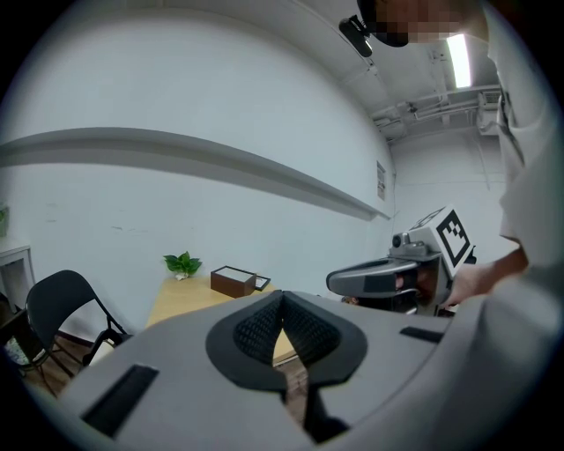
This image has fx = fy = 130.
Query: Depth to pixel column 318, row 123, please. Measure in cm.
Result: Around 99.8 centimeters
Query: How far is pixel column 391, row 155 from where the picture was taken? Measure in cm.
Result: Around 223.7 centimeters
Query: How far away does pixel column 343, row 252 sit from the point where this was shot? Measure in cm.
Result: Around 149.9 centimeters
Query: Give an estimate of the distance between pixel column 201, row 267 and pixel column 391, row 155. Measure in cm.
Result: Around 373.7 centimeters
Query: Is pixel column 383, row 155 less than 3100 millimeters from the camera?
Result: Yep
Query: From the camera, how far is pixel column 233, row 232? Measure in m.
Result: Around 0.829 meters
